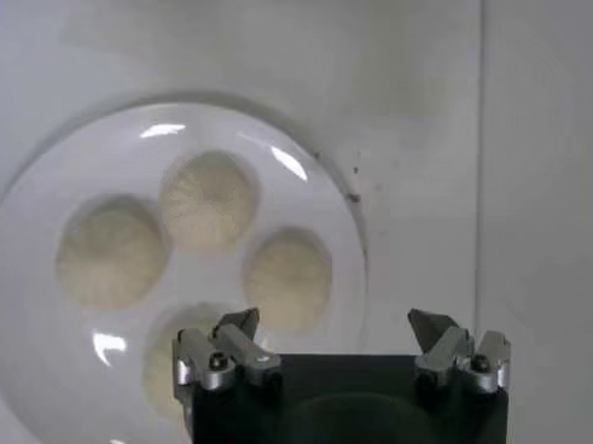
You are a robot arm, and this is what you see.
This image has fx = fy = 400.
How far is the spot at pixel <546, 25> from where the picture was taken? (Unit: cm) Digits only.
38.7
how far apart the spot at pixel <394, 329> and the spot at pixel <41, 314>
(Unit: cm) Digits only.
31.8
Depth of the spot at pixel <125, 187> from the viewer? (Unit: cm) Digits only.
34.9
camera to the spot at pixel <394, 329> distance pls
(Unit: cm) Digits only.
40.1
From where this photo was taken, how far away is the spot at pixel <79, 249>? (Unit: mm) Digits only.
339
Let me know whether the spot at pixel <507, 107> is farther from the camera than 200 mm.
yes
